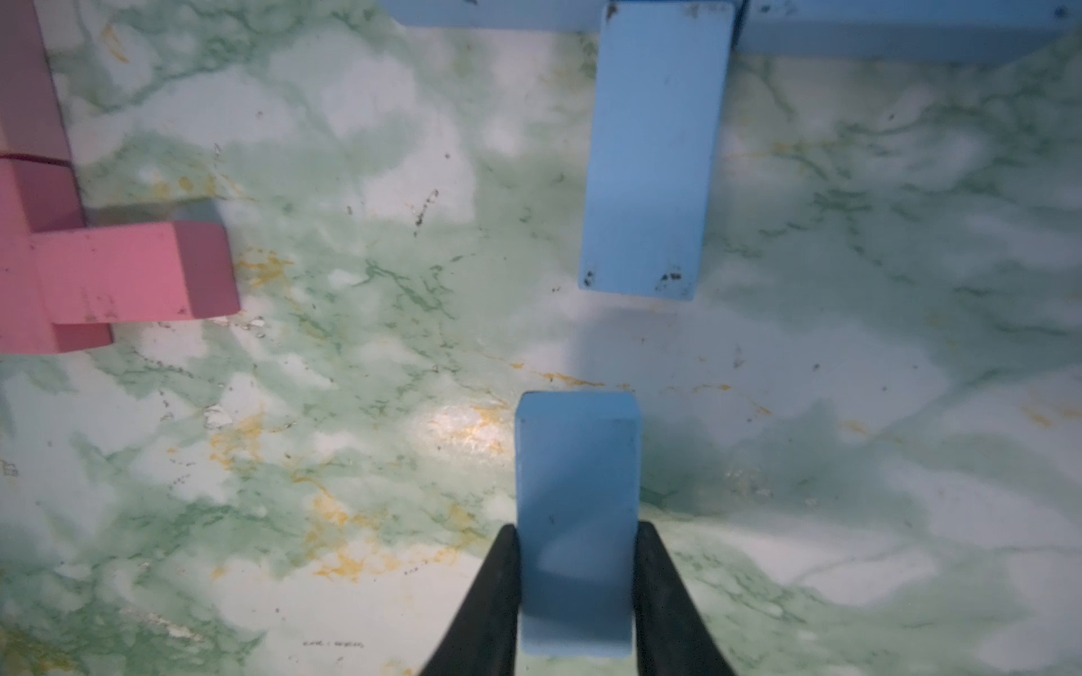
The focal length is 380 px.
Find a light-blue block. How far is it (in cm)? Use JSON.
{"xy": [576, 430], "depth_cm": 8.1}
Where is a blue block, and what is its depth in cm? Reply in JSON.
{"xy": [956, 31], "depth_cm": 7.8}
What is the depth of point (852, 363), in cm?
10.3
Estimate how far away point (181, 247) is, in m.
0.114
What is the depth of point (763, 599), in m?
0.119
